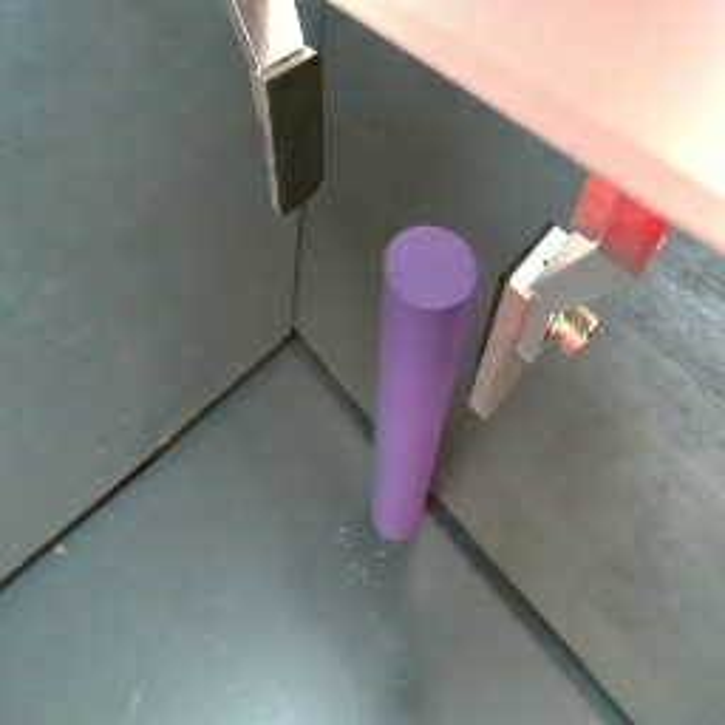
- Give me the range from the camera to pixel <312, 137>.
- Around 0.134 meters.
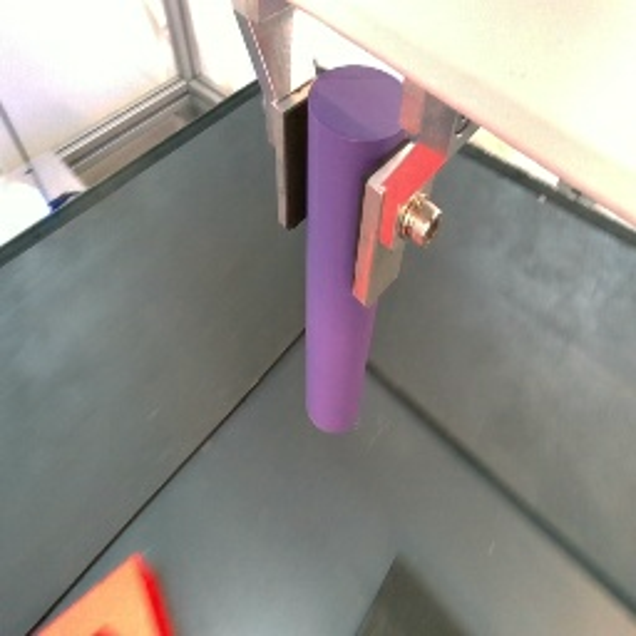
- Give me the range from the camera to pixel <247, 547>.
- Around 0.371 meters.
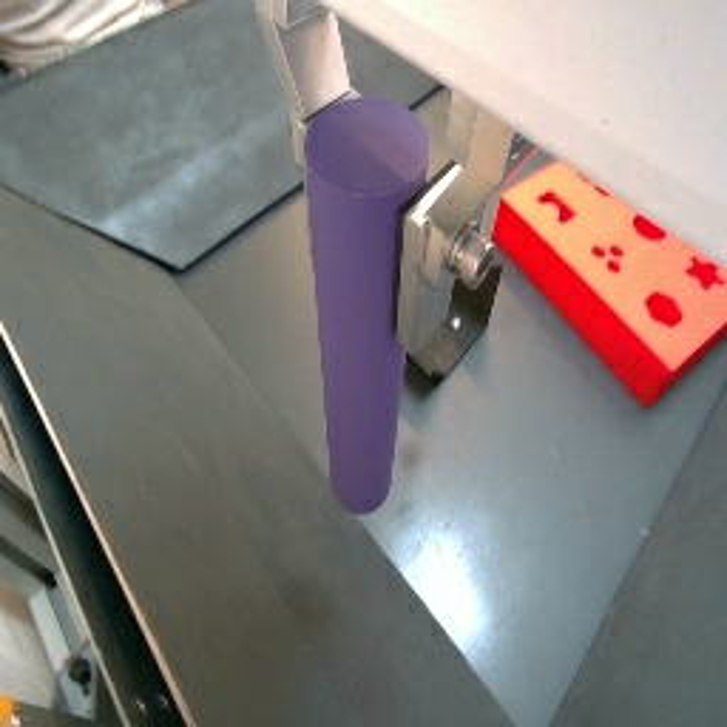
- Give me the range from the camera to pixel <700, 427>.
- Around 0.433 meters.
